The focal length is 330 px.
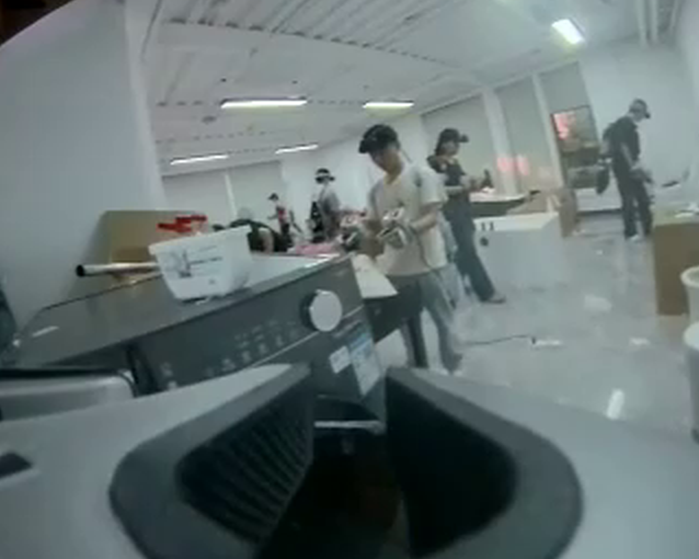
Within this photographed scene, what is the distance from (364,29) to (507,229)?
2.511 metres

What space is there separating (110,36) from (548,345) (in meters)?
3.265

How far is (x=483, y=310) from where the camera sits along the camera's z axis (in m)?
2.851

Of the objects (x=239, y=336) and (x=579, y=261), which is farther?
(x=579, y=261)

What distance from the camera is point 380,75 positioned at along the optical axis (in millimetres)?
3838

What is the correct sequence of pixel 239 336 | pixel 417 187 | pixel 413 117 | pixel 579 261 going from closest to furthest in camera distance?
1. pixel 239 336
2. pixel 417 187
3. pixel 579 261
4. pixel 413 117

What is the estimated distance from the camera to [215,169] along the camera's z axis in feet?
13.464

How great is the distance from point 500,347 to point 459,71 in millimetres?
3688

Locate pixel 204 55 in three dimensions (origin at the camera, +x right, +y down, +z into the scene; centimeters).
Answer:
(-140.8, -208.4, 254.5)

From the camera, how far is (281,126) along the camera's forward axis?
420.5 cm

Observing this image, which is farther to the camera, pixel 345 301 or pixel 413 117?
pixel 413 117

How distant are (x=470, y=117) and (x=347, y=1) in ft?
8.351

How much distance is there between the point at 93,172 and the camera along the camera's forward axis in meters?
1.392

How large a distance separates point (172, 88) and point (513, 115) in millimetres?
4486

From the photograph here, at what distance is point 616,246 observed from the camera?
3.119m

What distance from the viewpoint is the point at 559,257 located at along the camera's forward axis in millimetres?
3080

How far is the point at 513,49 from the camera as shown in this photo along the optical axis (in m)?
3.530

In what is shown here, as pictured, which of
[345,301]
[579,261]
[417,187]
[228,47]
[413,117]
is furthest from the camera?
[413,117]

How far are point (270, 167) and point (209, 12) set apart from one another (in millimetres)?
2181

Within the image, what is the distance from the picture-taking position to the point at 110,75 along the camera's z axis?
53.53 inches

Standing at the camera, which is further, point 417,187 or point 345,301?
point 417,187

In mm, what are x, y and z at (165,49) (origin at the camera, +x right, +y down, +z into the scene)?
(-1522, -1804, 2058)

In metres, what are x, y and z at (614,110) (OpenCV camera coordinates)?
(3.524, -2.041, 3.284)
